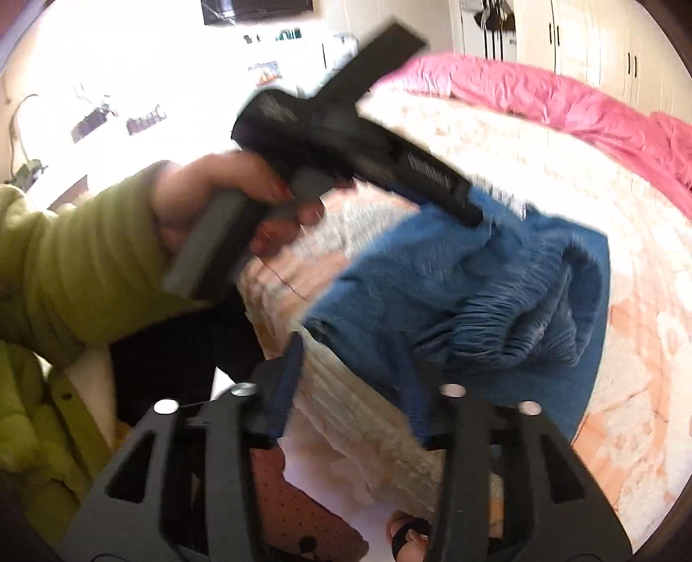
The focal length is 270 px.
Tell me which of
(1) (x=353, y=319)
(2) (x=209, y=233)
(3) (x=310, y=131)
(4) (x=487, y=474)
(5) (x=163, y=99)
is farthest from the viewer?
(5) (x=163, y=99)

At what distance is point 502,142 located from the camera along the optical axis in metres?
0.41

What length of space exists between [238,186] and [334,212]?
168mm

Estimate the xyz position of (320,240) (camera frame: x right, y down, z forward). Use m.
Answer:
(-0.026, -0.036, 0.266)

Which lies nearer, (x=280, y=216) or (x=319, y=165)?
(x=319, y=165)

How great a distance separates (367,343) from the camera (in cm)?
16.1

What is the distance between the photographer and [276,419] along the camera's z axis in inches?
2.75

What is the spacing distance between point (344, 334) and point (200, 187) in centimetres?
12.7

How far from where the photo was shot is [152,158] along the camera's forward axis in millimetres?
1032

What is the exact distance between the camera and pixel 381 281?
0.17 meters

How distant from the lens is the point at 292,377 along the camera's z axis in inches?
3.54

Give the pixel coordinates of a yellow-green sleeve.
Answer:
(78,259)

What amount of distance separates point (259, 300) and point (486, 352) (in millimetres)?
233

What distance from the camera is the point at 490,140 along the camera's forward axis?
0.42 meters

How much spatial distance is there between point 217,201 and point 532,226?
24.3 centimetres

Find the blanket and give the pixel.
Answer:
(626,389)

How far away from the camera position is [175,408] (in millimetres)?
63

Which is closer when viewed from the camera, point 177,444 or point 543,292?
point 177,444

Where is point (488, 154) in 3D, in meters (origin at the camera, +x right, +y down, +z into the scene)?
(0.242, -0.205, 0.371)

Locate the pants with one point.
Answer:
(475, 294)
